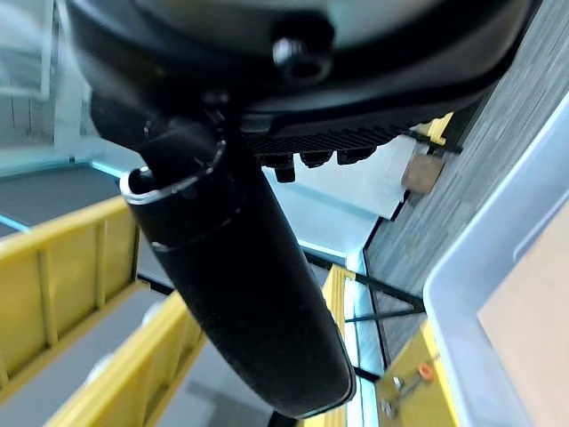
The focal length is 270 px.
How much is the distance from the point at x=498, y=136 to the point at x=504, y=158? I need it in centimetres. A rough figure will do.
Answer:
16 cm
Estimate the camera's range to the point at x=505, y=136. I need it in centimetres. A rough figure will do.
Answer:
119 cm
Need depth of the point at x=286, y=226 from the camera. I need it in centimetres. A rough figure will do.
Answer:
7 cm
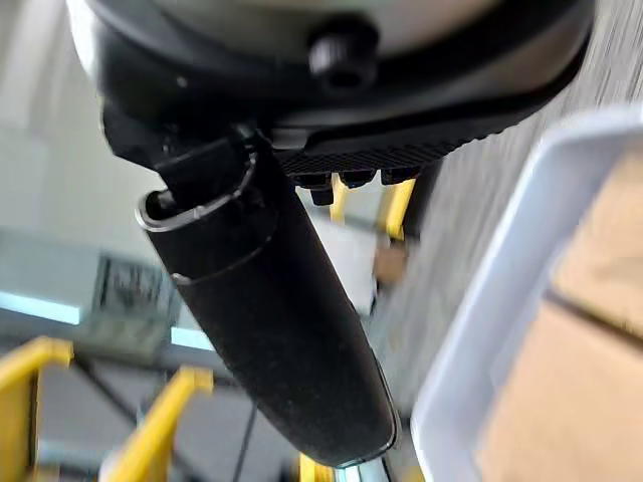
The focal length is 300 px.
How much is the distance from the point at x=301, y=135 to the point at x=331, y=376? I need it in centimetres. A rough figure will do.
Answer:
5 cm
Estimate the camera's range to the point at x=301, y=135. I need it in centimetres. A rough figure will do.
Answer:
6 cm
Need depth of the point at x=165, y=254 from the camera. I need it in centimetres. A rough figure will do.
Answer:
6 cm
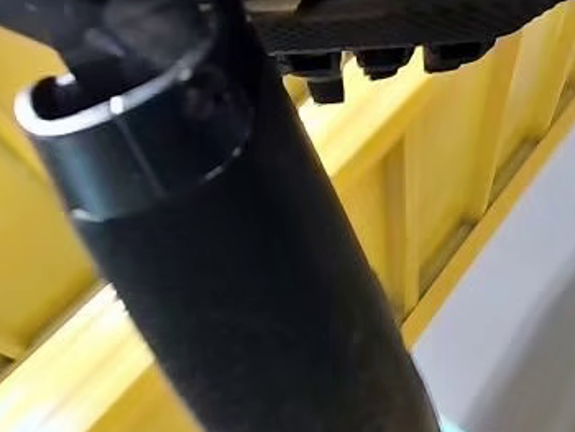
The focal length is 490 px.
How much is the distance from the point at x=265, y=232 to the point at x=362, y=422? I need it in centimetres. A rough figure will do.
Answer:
4 cm
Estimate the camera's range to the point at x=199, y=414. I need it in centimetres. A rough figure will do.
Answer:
8 cm
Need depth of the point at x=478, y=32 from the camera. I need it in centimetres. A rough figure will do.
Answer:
7 cm
